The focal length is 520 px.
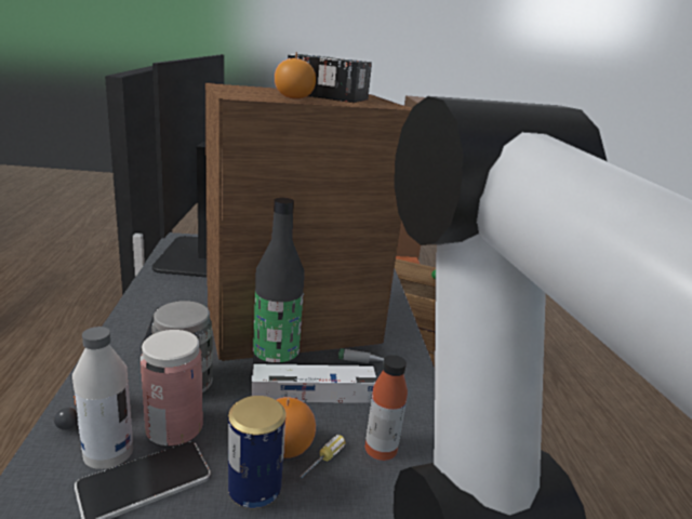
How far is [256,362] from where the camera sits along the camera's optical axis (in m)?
0.856

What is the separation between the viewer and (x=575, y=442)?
7.115ft

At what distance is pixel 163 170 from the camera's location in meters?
0.952

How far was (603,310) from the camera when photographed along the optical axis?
23.4 centimetres

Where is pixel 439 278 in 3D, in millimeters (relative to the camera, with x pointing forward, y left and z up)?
(379, -68, -14)

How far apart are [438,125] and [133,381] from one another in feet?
2.258

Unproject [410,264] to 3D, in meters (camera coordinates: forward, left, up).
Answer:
(2.357, -0.292, -0.022)

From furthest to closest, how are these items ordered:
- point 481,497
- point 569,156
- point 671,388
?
point 481,497, point 569,156, point 671,388

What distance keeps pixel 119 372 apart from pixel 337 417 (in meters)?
0.325

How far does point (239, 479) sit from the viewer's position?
609mm

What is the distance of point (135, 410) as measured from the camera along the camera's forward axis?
764 millimetres

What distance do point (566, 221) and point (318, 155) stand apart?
586 mm

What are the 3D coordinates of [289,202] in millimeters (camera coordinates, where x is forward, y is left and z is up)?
(766, 84, 84)

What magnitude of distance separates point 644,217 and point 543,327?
152 mm

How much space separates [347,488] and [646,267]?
0.554 metres

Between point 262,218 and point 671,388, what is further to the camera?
point 262,218

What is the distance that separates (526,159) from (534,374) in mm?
152

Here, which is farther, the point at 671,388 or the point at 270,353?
the point at 270,353

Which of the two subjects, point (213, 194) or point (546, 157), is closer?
point (546, 157)

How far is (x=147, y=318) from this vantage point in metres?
1.001

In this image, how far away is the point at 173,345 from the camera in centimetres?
67.7

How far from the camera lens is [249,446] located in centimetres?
58.5

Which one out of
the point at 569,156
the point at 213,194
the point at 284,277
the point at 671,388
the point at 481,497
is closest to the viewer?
the point at 671,388
